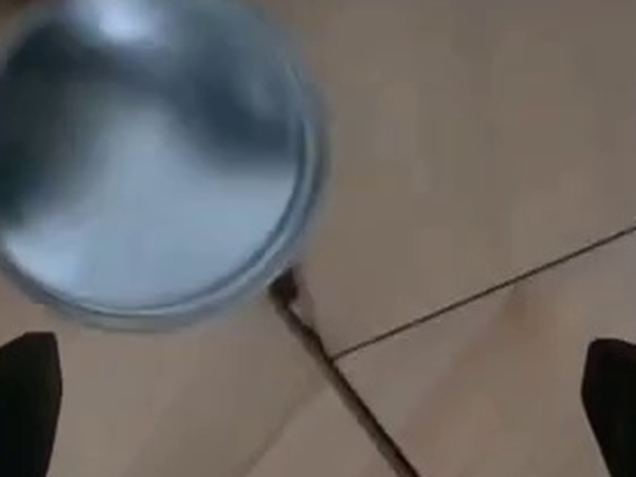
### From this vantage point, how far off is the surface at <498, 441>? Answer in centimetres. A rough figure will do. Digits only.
33

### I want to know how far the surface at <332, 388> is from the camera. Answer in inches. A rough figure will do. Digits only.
11

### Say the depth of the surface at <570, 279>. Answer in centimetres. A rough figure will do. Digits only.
31

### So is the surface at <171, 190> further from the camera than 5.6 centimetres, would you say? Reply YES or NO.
YES

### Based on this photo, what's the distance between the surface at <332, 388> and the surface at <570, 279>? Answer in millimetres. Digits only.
109

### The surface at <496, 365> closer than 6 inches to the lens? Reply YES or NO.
NO

